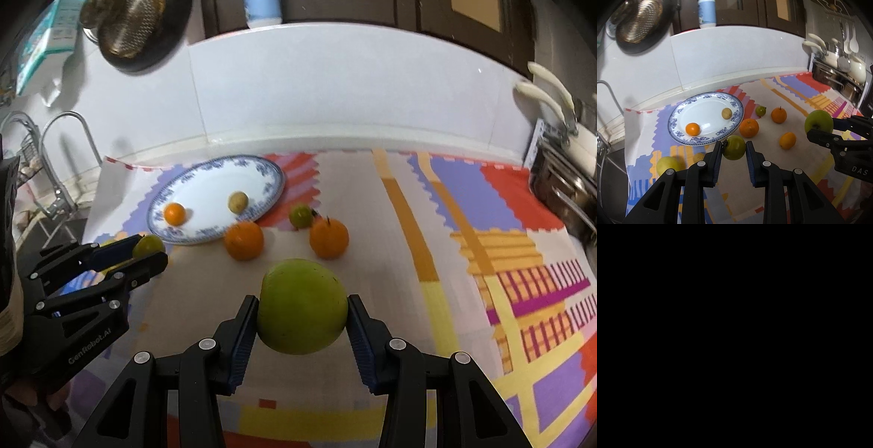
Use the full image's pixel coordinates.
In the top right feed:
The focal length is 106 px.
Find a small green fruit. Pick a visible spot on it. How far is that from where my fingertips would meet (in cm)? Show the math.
Where the fingertips would meet: pixel (733, 144), depth ≈ 13.1 cm
Small green fruit: pixel (734, 149), depth ≈ 10.7 cm
Ahead = object depth − fingertip depth = 10.7 − 13.1 = -2.4 cm
Right of the fingertips ≈ 0.1 cm
Down from the fingertips ≈ -0.1 cm
Straight-line distance = √(ahead² + right² + down²) = √((-2.4)² + 0.1² + (-0.1)²) = 2.4 cm
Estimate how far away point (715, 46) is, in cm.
28.9
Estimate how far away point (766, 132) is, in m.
0.228
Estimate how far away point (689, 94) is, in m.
0.344
